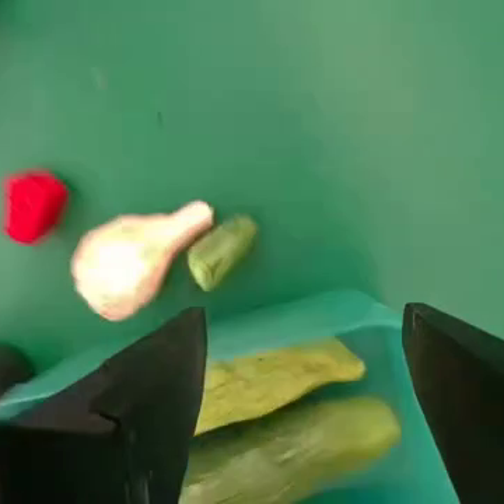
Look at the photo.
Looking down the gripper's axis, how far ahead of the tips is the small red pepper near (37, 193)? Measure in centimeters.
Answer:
I'd say 11.3 centimeters.
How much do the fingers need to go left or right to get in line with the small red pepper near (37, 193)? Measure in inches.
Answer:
Approximately 4.4 inches to the left.
